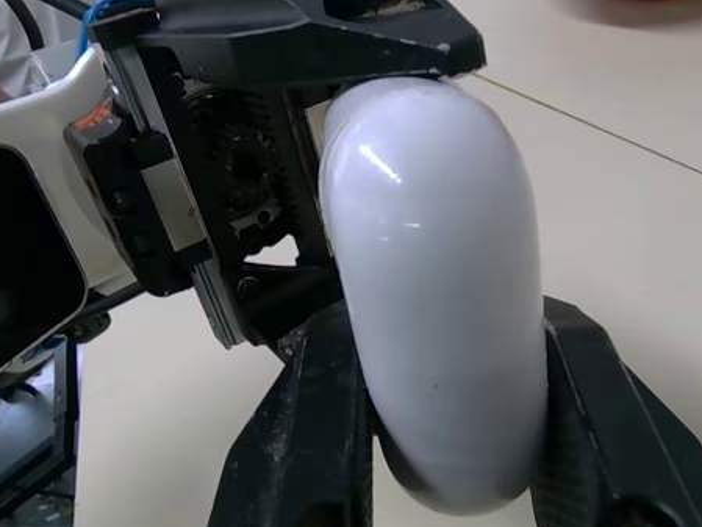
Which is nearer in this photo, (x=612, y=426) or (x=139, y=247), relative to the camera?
(x=612, y=426)

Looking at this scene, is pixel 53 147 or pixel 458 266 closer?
pixel 458 266

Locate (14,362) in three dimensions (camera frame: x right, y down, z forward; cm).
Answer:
(-7.9, 2.3, 14.9)

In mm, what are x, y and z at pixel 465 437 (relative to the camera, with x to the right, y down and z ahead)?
(12, 19, 65)

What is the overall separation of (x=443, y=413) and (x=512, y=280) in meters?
0.02

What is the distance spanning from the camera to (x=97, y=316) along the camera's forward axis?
17.0 cm

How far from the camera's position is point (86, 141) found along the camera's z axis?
13.4 centimetres

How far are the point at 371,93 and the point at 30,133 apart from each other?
0.344 ft

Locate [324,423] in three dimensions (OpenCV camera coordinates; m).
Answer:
(-0.003, 0.016, 0.062)

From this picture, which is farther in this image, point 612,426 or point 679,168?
point 679,168

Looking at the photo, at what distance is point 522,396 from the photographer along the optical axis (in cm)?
6.5

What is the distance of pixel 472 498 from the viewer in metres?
0.07

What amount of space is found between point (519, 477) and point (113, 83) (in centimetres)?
12.0

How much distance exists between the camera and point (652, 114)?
1.163 ft

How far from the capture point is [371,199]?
62 millimetres

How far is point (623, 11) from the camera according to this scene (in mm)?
445

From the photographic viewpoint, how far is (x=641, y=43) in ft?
1.33

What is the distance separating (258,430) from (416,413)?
0.02 m

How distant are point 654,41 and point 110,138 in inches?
15.44

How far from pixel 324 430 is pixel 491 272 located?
2.3cm

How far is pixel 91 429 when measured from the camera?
445 mm

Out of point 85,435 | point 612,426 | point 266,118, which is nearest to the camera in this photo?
point 612,426

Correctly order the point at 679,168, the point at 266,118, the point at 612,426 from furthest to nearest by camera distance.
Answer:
the point at 679,168 > the point at 266,118 > the point at 612,426
